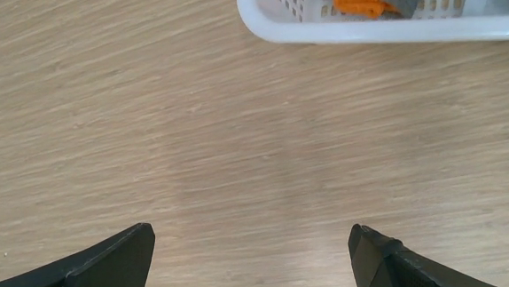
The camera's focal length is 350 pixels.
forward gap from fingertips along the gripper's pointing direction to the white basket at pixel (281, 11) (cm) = 21.0
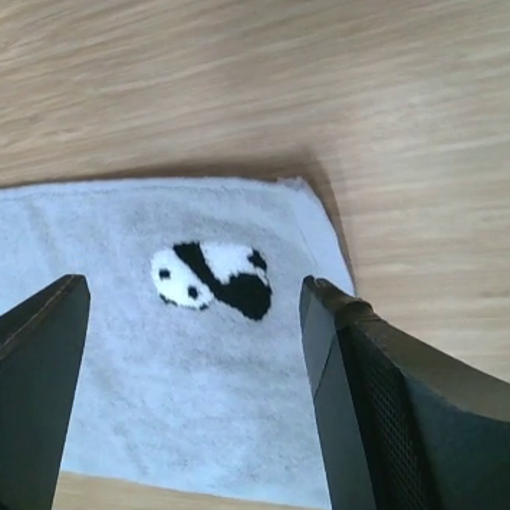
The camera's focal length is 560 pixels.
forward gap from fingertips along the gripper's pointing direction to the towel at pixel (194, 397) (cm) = 5.9
